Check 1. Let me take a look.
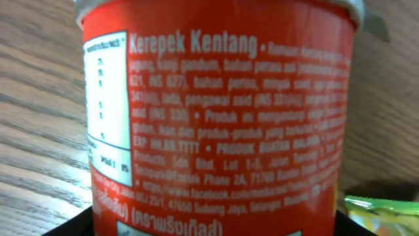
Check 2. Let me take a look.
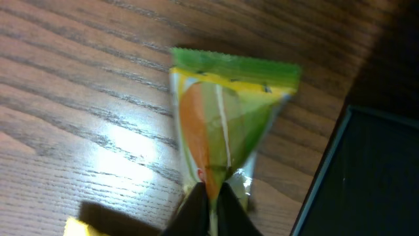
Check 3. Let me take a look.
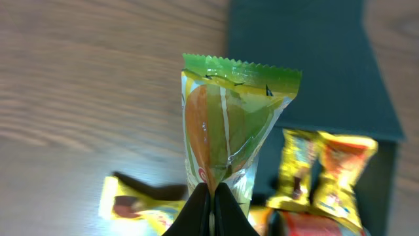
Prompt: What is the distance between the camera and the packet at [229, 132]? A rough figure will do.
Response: approximately 95 millimetres

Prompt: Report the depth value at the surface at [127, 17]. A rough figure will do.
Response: approximately 288 millimetres

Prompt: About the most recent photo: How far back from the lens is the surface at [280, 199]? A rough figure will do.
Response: approximately 271 millimetres

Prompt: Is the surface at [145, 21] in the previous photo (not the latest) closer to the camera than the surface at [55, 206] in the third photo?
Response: yes

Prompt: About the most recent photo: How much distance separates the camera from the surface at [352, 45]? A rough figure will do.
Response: approximately 282 millimetres

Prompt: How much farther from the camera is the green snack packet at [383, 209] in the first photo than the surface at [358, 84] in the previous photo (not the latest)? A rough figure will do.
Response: 23 millimetres

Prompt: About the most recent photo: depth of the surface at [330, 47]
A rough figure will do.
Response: approximately 275 millimetres

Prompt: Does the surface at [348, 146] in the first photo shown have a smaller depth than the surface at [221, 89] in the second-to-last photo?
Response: no

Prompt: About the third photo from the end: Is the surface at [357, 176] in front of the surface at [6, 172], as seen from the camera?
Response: no

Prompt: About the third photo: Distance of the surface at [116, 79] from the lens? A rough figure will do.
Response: approximately 288 millimetres

